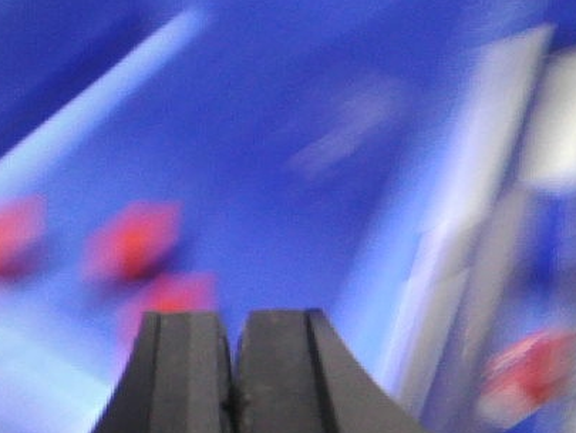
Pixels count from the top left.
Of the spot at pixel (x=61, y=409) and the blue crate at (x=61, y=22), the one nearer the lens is the spot at pixel (x=61, y=409).
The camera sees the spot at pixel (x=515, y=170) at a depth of fifty-seven centimetres.
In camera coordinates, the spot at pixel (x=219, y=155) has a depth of fifty-five centimetres.
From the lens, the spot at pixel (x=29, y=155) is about fifty-three centimetres away.
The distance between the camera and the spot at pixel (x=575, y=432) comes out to forty-four centimetres.
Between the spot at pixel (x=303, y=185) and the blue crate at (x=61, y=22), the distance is twenty-four centimetres.
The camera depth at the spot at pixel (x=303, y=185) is fifty-four centimetres.
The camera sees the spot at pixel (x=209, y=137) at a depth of fifty-seven centimetres.
